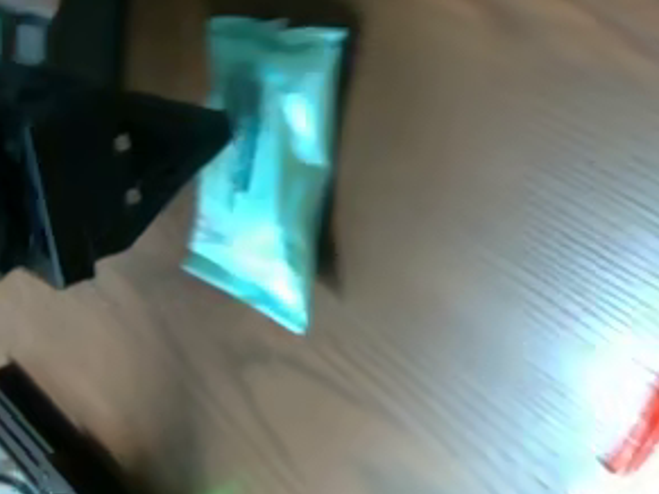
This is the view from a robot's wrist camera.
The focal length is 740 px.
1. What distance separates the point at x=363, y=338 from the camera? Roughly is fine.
approximately 340 mm
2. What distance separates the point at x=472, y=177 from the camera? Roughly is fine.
approximately 282 mm
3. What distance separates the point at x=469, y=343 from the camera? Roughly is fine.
approximately 297 mm
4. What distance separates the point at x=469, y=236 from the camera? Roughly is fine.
approximately 287 mm
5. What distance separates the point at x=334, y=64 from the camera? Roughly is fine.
approximately 313 mm
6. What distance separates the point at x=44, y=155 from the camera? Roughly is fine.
approximately 263 mm
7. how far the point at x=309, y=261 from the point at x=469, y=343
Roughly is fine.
approximately 87 mm
